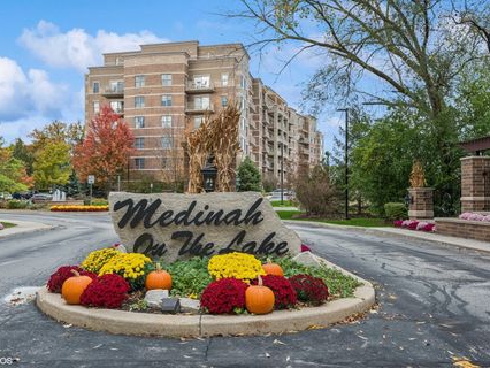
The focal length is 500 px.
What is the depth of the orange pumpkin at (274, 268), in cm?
786.3
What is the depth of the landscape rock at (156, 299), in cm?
651.2
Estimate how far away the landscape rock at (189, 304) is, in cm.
626.6
